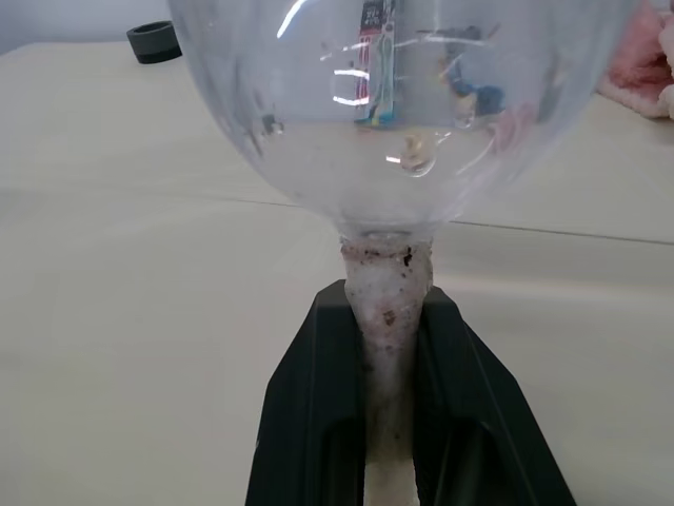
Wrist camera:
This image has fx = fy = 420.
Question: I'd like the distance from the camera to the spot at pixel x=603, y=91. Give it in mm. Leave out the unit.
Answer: 301

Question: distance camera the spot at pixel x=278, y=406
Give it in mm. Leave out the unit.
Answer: 60

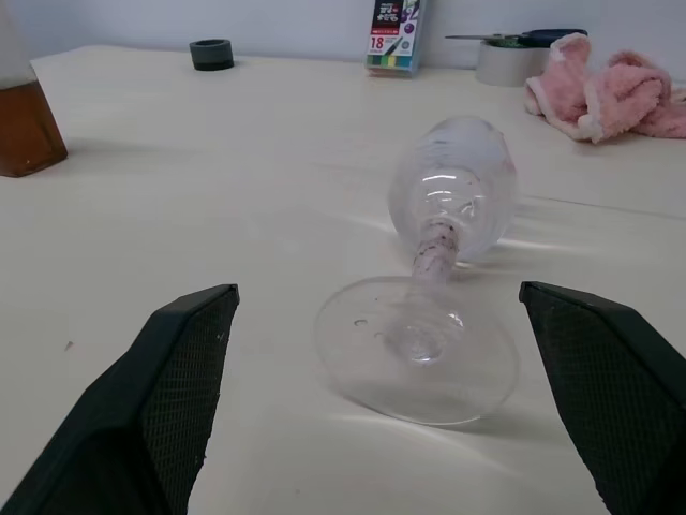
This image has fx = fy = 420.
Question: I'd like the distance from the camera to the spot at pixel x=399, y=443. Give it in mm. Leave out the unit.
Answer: 161

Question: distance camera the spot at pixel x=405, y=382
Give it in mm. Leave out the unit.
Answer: 182

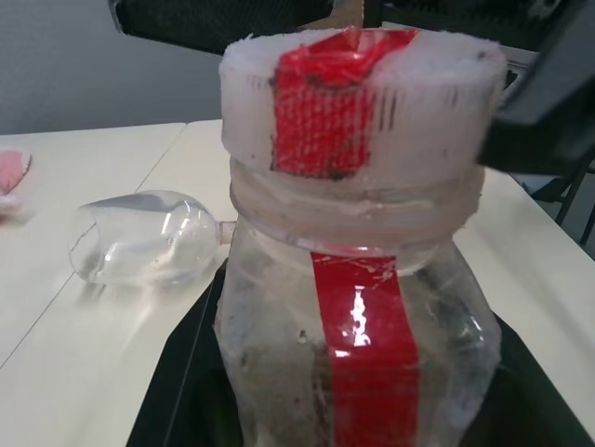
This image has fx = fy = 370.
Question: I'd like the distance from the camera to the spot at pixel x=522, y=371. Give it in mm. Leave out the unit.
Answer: 60

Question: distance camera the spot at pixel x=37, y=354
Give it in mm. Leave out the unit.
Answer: 238

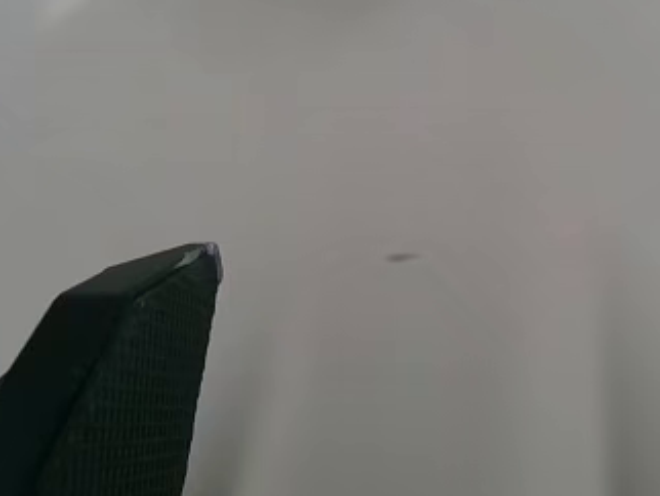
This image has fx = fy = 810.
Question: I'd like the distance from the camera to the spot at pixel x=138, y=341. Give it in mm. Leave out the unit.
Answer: 79

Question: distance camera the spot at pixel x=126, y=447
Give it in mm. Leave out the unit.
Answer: 75

